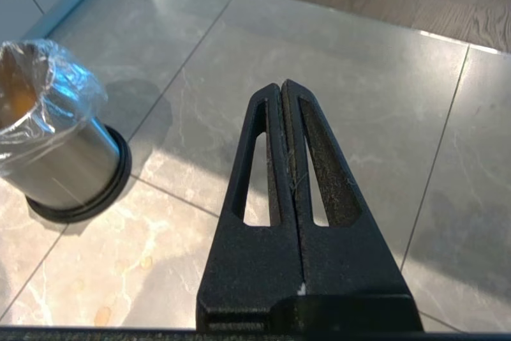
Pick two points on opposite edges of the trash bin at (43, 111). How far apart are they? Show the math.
Real size ~ 22.3 cm
Edge pixels: (7, 180), (73, 56)
Size in the image = sqrt((73 - 7)**2 + (180 - 56)**2) = 140 px
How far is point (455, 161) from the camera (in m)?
0.767
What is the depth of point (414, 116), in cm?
82.8
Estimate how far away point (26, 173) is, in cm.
64.7
